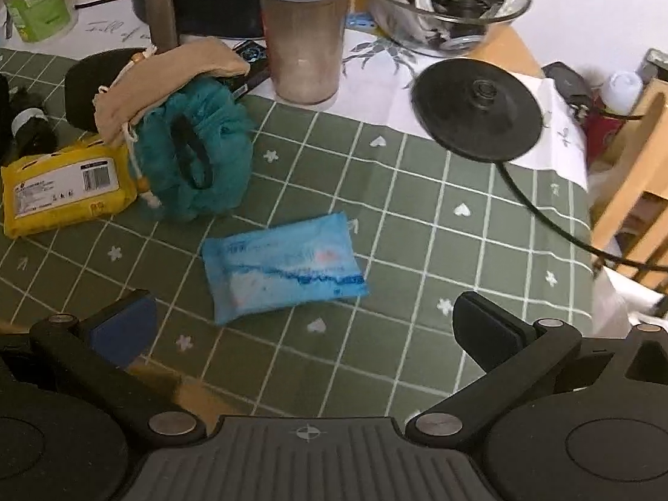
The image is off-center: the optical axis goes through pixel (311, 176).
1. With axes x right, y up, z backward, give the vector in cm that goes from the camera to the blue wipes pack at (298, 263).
(-0.7, -6.2, -35.1)
